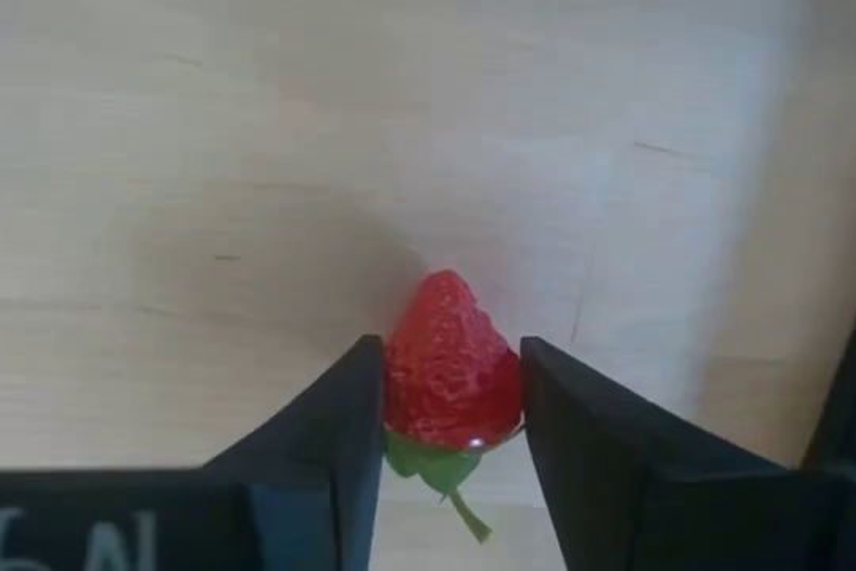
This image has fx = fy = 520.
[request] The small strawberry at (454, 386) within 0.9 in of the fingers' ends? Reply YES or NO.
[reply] YES
